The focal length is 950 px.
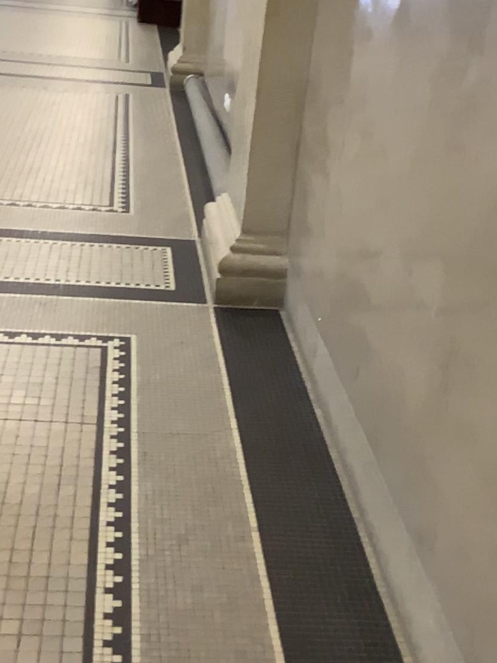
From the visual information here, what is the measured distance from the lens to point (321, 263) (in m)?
3.12

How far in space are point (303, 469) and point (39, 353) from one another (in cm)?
102

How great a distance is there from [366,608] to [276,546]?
280 mm

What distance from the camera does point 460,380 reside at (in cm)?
189

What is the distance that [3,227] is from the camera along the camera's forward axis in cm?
419

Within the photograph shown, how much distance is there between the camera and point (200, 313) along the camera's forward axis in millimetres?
3621

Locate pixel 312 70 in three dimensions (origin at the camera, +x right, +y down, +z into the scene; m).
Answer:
(0.23, -0.92, 3.30)

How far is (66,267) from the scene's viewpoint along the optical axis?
3857 millimetres

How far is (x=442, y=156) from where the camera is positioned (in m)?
2.03

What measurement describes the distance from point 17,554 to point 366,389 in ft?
3.21

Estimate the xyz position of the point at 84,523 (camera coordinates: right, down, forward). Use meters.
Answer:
(-0.41, 0.47, 2.40)

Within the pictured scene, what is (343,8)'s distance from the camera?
287 cm

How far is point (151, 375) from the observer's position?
314 cm

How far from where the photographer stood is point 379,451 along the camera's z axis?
7.97ft

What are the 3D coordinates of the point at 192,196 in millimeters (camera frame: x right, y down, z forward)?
(-286, -681, 4759)
